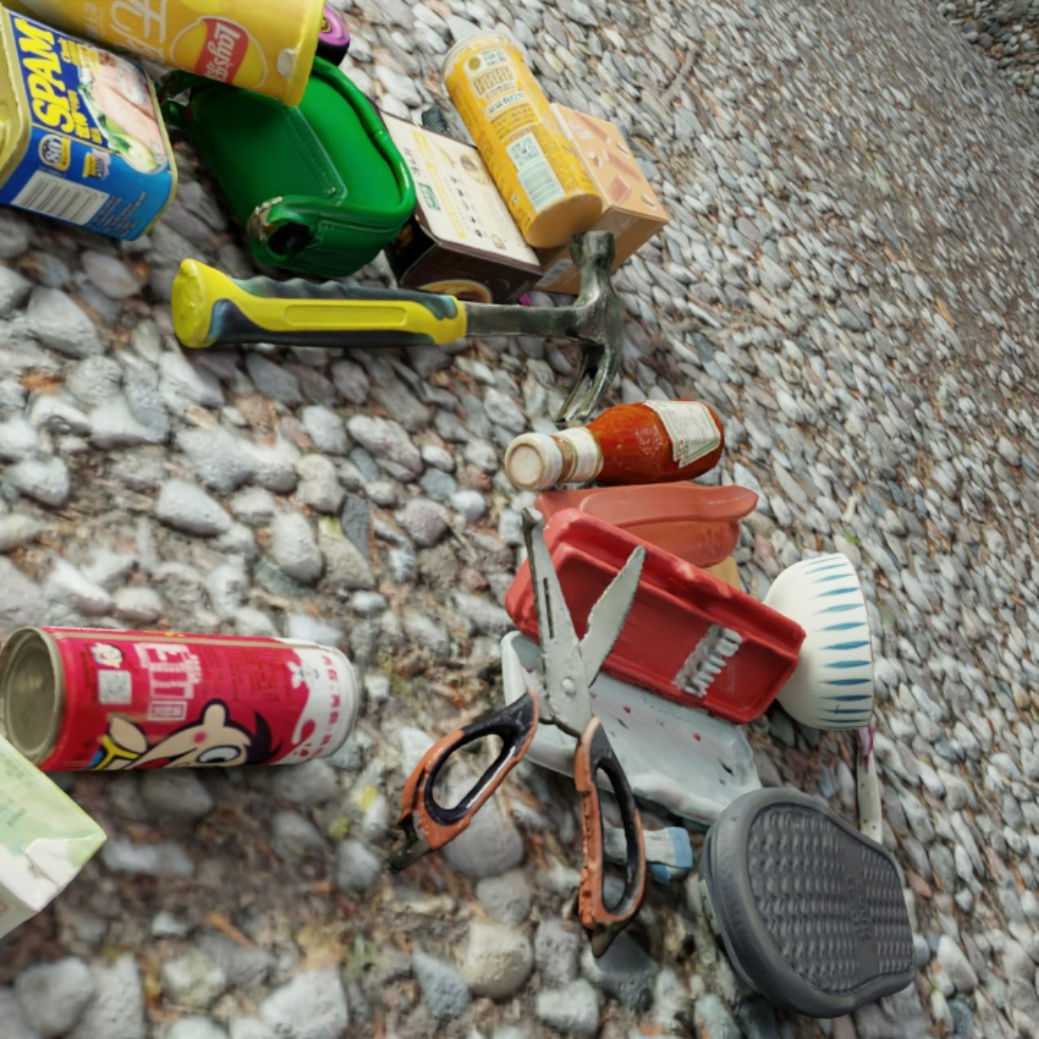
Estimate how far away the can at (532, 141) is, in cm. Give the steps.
Edges: (460, 40), (566, 245)
True span across the line of sight ≈ 15.7 cm
Span in the image = sqrt((566 - 460)^2 + (245 - 40)^2) = 231 px
Focal length ≈ 1320 px
Distance = focal length * true span / span in the image = 1320 * 15.7 / 231 = 89.7 cm
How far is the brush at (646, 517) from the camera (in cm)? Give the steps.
Edges: (536, 499), (754, 510)
True span across the line of sight ≈ 13.3 cm
Span in the image = sqrt((754 - 536)^2 + (510 - 499)^2) = 218 px
Distance = focal length * true span / span in the image = 1320 * 13.3 / 218 = 80.5 cm
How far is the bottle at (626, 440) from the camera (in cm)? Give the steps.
Edges: (503, 456), (724, 437)
True span across the line of sight ≈ 14.3 cm
Span in the image = sqrt((724 - 503)^2 + (456 - 437)^2) = 222 px
Distance = focal length * true span / span in the image = 1320 * 14.3 / 222 = 85.0 cm
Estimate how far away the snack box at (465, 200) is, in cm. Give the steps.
Edges: (381, 114), (530, 290)
True span across the line of sight ≈ 15.1 cm
Span in the image = sqrt((530 - 381)^2 + (290 - 114)^2) = 231 px
Distance = focal length * true span / span in the image = 1320 * 15.1 / 231 = 86.3 cm
